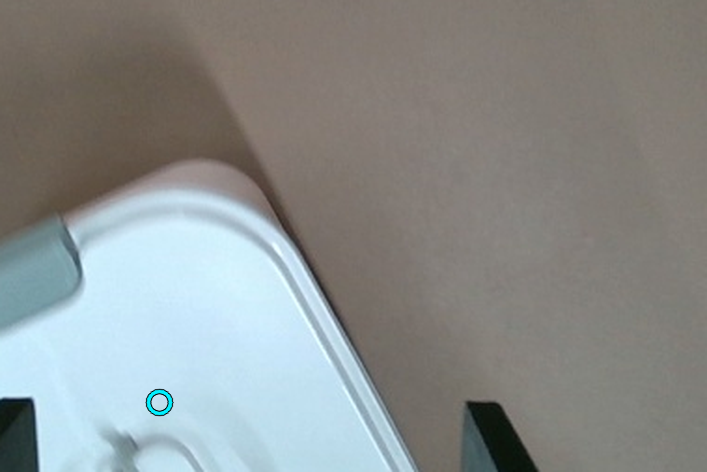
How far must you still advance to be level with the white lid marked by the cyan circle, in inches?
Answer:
6.9 inches
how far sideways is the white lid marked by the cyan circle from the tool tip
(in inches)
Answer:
Left: 2.2 inches
